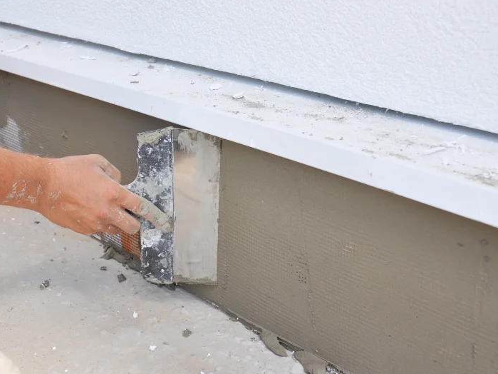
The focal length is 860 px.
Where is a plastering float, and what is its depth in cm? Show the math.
Position in the image: (182, 201)
Opposite edges: (169, 282), (181, 130)
Span in the image = sqrt((181 - 169)**2 + (282 - 130)**2) = 152 px
Actual span ~ 21.5 cm
Depth = focal length * actual span / span in the image = 860 * 21.5 / 152 = 121.6 cm
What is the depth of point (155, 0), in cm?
125.9
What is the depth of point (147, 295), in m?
1.302
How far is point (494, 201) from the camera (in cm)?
89.5
